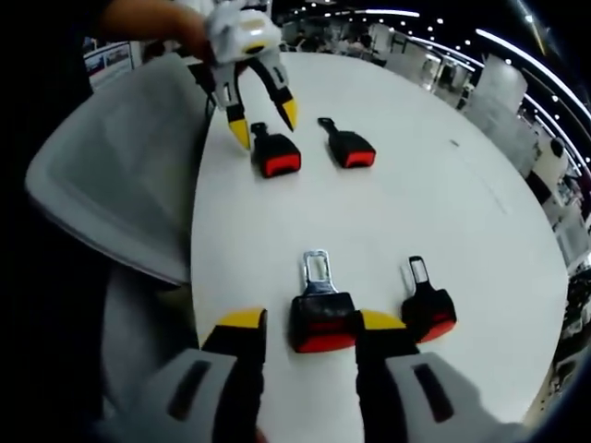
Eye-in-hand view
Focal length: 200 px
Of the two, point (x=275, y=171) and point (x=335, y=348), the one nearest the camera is point (x=335, y=348).
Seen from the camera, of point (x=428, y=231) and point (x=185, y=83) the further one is point (x=185, y=83).
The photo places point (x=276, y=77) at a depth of 199 mm.
